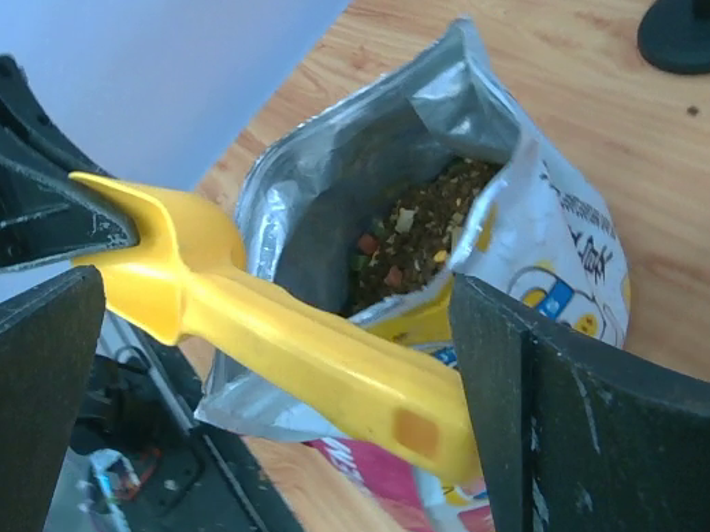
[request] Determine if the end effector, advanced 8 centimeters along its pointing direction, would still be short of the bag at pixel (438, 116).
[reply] yes
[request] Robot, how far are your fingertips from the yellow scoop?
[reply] 3.8 centimeters
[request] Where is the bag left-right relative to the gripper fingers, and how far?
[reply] 8.5 centimeters to the right
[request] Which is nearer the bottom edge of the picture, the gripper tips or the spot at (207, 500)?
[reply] the spot at (207, 500)
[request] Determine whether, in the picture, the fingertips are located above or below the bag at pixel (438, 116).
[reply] below
